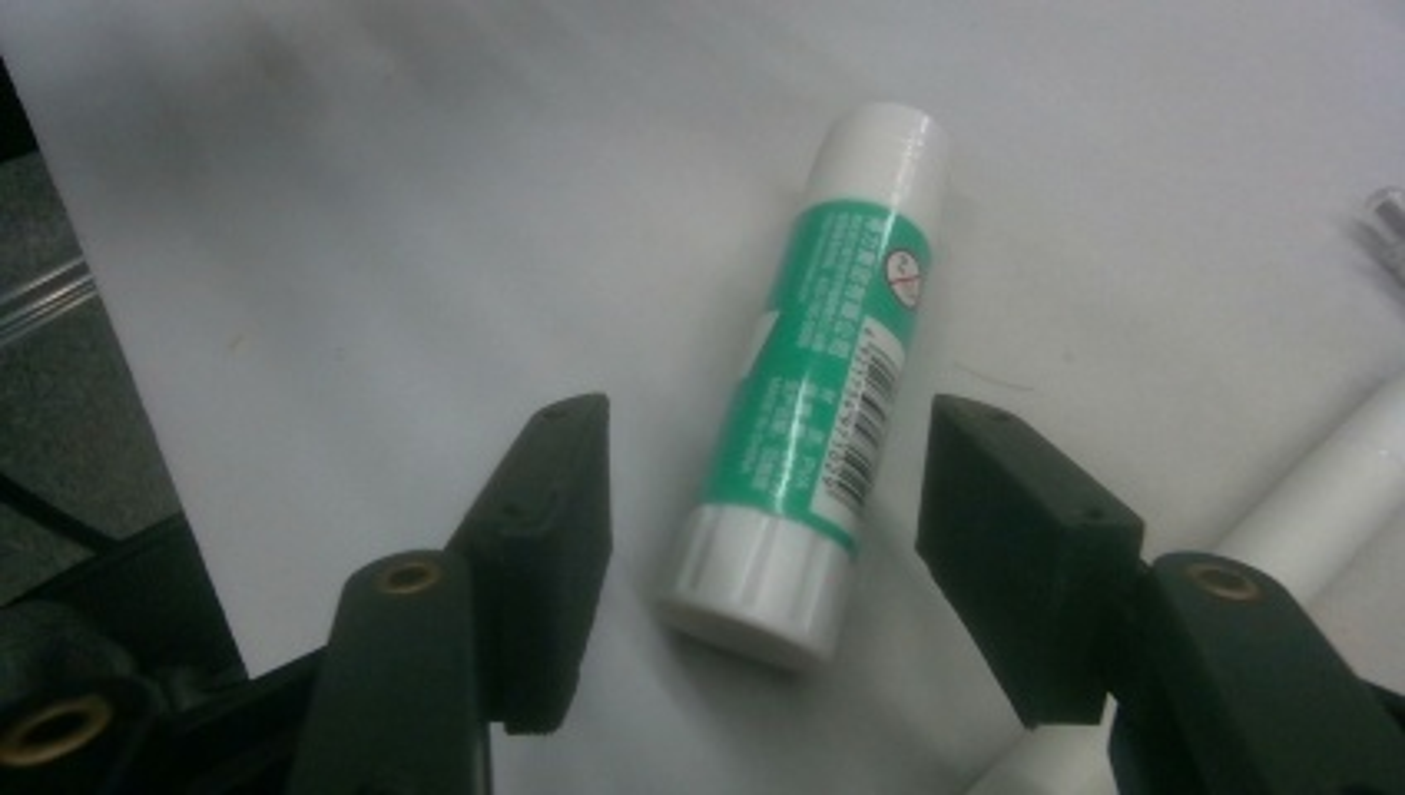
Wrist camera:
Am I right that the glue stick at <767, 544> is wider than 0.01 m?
Yes
